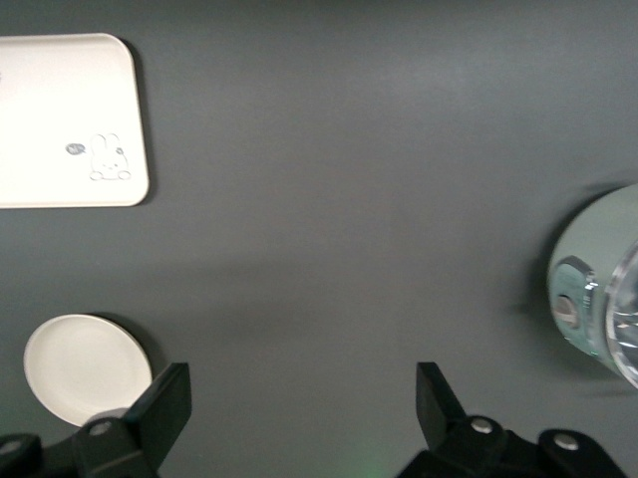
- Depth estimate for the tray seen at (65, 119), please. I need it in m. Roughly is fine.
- 0.52m
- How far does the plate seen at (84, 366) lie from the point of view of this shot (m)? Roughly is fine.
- 0.62m
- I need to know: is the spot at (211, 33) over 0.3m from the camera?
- yes
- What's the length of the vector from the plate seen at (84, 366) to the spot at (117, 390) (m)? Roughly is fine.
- 0.06m
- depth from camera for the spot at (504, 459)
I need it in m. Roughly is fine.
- 0.10m
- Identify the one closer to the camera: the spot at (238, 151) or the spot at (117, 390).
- the spot at (238, 151)
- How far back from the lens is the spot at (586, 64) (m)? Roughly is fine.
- 0.47m
